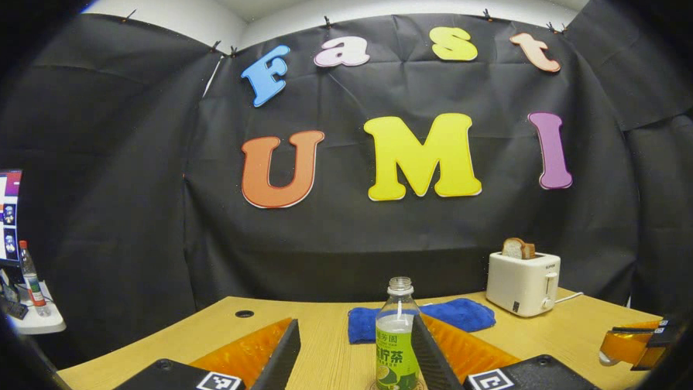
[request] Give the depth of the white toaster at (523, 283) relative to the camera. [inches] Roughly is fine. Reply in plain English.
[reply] In camera coordinates, the white toaster at (523, 283) has a depth of 16 in.
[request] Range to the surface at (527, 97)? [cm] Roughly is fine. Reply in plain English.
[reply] The distance between the lens and the surface at (527, 97) is 62 cm.
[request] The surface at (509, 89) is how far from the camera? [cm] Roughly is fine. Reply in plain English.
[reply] Measured from the camera, the surface at (509, 89) is 64 cm away.
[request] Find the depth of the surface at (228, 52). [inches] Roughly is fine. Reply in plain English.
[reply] From where the picture was taken, the surface at (228, 52) is about 38 in away.
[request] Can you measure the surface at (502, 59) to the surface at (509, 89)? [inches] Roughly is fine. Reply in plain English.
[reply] The surface at (502, 59) and the surface at (509, 89) sit about 7 in from each other.
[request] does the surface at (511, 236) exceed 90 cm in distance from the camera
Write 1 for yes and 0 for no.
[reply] 0
